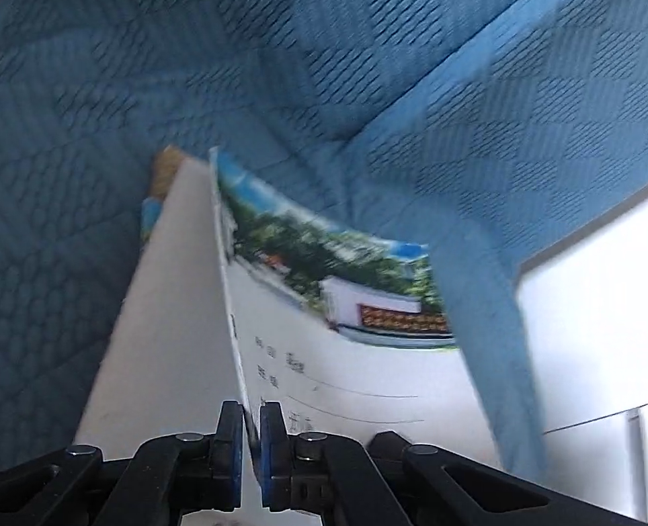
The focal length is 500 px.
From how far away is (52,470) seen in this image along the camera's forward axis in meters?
0.076

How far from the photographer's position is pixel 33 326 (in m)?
0.228

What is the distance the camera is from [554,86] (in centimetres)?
44.8

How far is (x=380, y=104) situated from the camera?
47.5 cm

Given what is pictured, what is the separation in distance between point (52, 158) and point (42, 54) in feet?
0.296

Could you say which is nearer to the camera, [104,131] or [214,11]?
[104,131]

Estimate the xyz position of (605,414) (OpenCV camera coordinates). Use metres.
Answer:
(0.431, 0.215, 0.645)

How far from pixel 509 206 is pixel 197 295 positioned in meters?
0.480

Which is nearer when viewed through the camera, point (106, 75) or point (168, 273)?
point (168, 273)

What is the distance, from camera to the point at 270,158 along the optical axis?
425 mm

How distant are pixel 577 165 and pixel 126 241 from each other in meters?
0.520

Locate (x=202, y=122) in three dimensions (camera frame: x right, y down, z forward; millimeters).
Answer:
(-95, -114, 385)

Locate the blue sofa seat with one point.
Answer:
(123, 91)

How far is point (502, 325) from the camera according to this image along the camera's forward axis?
625 millimetres

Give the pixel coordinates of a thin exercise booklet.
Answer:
(325, 325)

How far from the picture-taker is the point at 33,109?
0.274m

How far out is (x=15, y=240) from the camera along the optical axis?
238 millimetres

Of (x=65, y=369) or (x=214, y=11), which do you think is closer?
(x=65, y=369)

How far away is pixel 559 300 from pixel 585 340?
81mm

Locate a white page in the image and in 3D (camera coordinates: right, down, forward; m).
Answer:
(156,340), at (-0.080, 0.037, 0.231)
